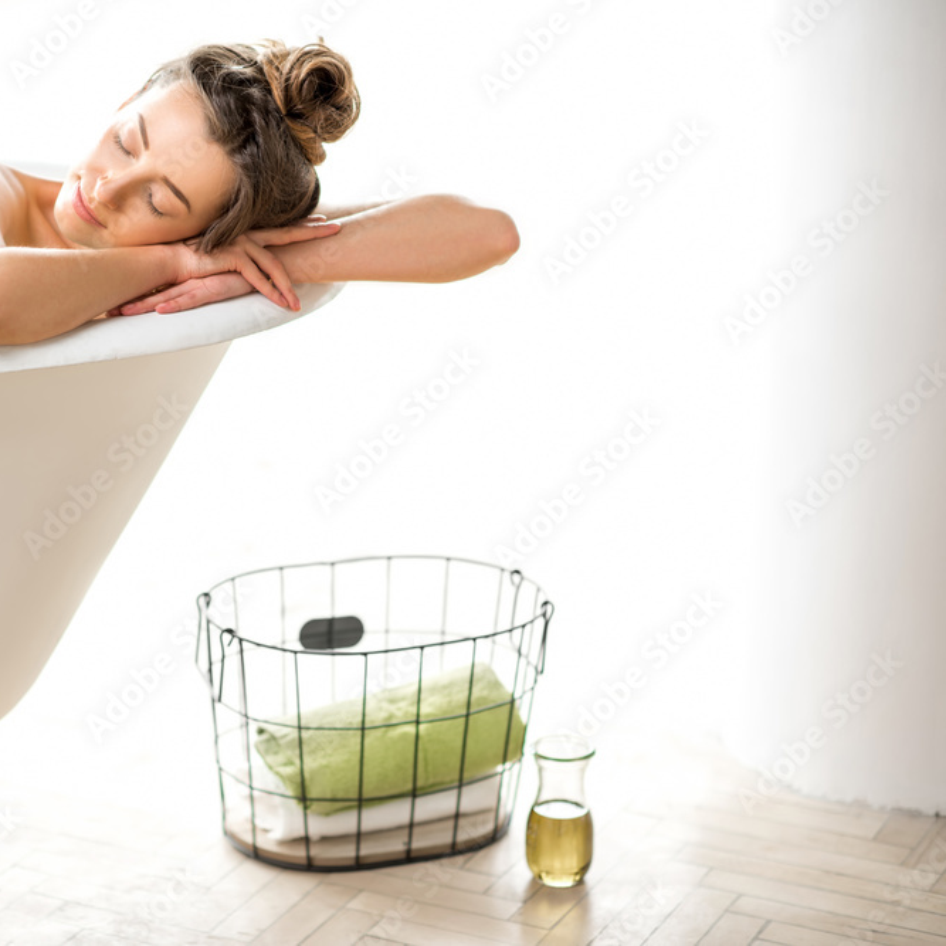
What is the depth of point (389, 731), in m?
3.845
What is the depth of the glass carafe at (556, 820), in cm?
377.5
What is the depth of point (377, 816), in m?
3.843
